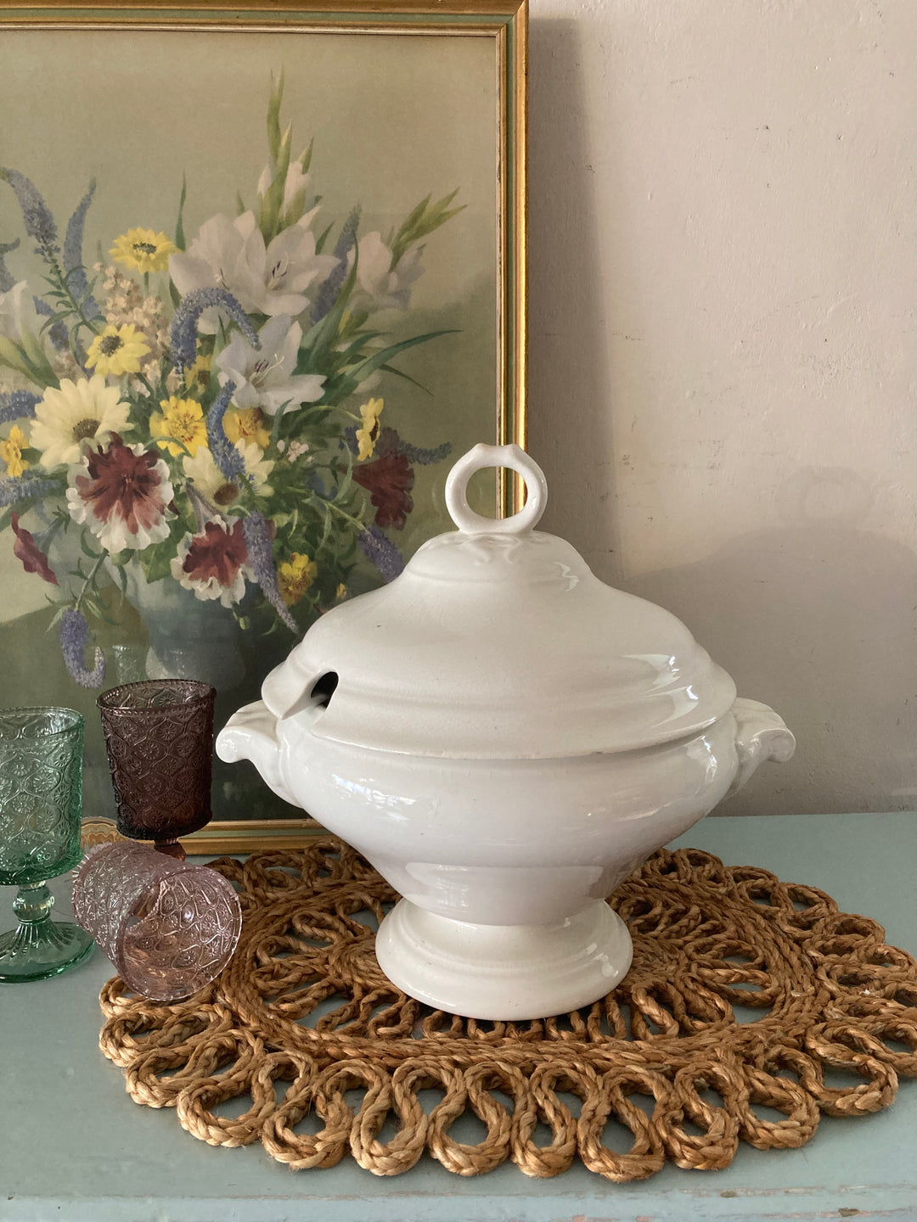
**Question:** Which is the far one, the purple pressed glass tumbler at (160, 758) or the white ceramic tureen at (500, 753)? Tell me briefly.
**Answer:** The purple pressed glass tumbler, it's more distant.

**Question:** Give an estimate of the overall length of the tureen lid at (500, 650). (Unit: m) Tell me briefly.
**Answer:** Around 0.223 m, longest side.

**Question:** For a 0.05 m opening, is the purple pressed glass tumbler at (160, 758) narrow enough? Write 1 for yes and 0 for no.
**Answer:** 0

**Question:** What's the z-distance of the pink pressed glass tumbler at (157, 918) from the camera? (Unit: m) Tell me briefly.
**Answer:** Somewhere near 0.812 m.

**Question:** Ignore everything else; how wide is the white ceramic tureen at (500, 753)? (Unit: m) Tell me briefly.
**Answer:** 0.283 m wide.

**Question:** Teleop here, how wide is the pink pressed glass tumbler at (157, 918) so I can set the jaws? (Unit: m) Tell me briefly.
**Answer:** Roughly 0.074 m.

